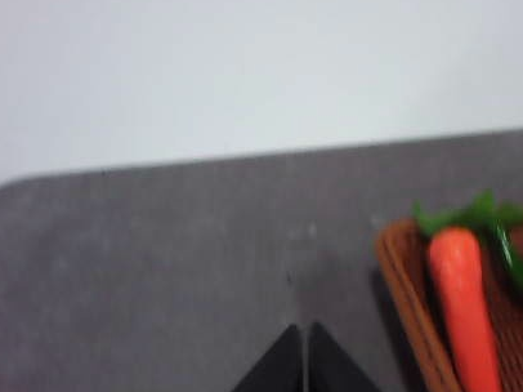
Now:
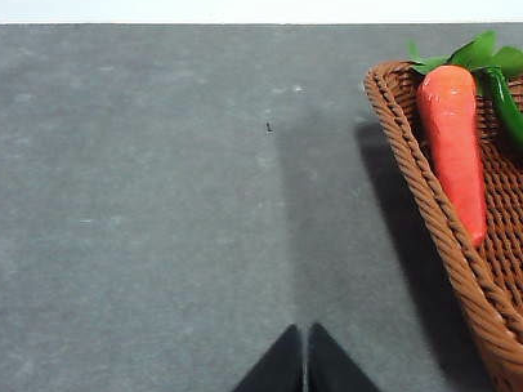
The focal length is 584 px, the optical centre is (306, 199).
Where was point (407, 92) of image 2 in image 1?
[416, 255]
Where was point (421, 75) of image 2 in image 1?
[428, 236]
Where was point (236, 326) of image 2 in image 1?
out of view
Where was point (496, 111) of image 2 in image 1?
[502, 263]
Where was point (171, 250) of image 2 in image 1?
out of view
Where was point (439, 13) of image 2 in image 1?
[441, 127]
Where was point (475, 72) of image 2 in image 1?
[478, 230]
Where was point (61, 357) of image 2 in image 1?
out of view
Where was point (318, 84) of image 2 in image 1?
[332, 222]
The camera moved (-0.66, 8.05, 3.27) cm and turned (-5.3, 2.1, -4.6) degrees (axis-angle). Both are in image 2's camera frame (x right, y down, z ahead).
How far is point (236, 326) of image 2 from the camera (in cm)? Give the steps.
In image 1: out of view, so can't triangulate
Depth ≈ 29.3 cm
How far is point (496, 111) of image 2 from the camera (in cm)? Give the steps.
In image 1: (502, 263)
Lens distortion: small
Corrected for the turn = (502, 263) rotated by (5.3, -2.1, 4.6) degrees = (474, 223)
Disparity in y = 223 - 111 = 112 px
Pixels from centre = 223 - 199 = 24 px
Depth = (focal length × move down - pixels from centre × move ahead) / disparity = (584 × 8.05 - 24 × 3.27) / 112 = (4701.2 - 78.48) / 112 = 4622.72 / 112 = 41.3 cm
